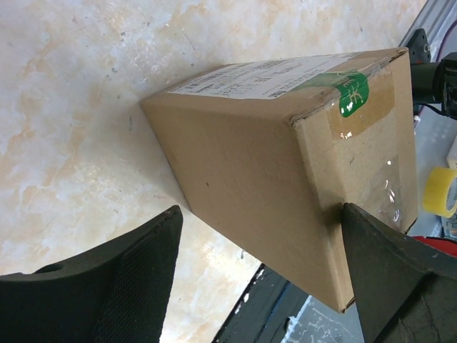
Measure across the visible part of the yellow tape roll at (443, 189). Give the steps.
Physical span ≈ 10.2 cm
Edges: (436, 214), (450, 168)
Span in pixels = √((450 − 436)² + (214 − 168)²) = 48 px
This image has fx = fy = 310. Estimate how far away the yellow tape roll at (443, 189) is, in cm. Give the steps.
Depth = focal length × physical span ÷ span in pixels = 310 × 10.2 ÷ 48 = 65.9 cm
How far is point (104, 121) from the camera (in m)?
0.236
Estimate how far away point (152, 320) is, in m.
0.107
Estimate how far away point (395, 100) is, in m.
0.160
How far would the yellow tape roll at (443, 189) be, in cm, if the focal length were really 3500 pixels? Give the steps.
Depth = focal length × physical span ÷ span in pixels = 3500 × 10.2 ÷ 48 = 743.8 cm
